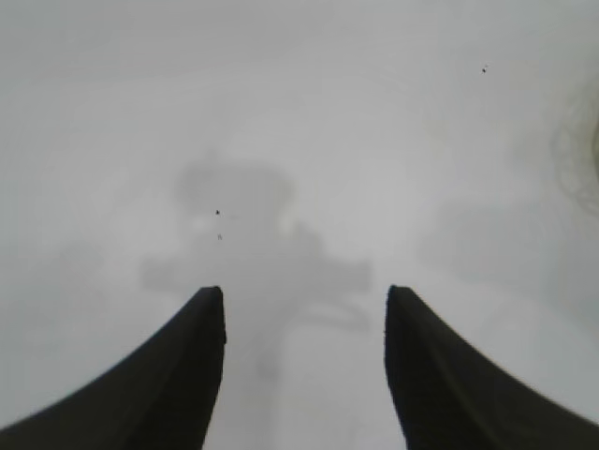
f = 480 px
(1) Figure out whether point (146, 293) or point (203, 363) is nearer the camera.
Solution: Point (203, 363), it seems.
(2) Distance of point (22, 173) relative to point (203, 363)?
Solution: I'd say 36.5 cm.
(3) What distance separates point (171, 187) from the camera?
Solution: Approximately 38.7 cm.
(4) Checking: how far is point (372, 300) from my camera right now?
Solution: Its depth is about 37.6 cm.
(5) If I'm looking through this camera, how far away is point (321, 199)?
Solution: I'd estimate 37.8 cm.
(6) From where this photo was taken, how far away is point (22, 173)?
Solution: I'd estimate 39.5 cm.
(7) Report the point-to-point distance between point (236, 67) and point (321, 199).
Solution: ~12.3 cm
